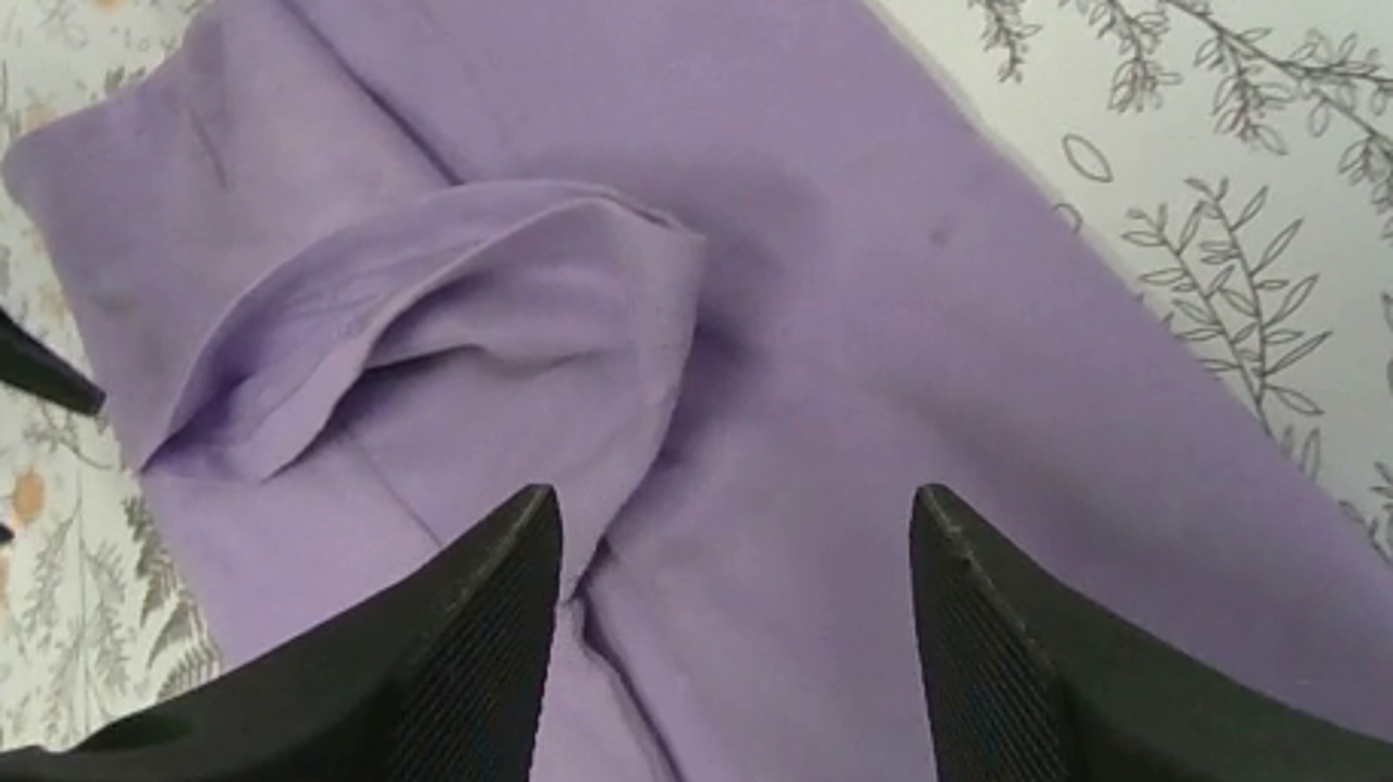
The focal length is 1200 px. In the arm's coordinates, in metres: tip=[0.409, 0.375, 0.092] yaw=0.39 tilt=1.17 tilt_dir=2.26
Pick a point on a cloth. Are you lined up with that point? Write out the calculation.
Cloth: pixel (448, 229)
Where the gripper would land, going straight down: (970, 536)
Gap right in the image ~ -0.106 m
Gap up in the image ~ 0.067 m
Image right, in the arm's axes = (cos(yaw), sin(yaw)) = (cos(0.39), sin(0.39)) = (0.925, 0.380)
Image up, in the arm's axes = (-sin(yaw), cos(yaw)) = (-0.380, 0.925)
Move = gap right * image right + gap up * image up = -0.106 * (0.925, 0.380) + 0.067 * (-0.380, 0.925) = (-0.124, 0.022) m
Target = tip + move = (0.409, 0.375) + (-0.124, 0.022) = (0.285, 0.397) m
Distance to move = sqrt((-0.124)**2 + 0.022**2) = 0.126 m
Lined up (within 0.02 m)? 0.126 >= 0.02, so no
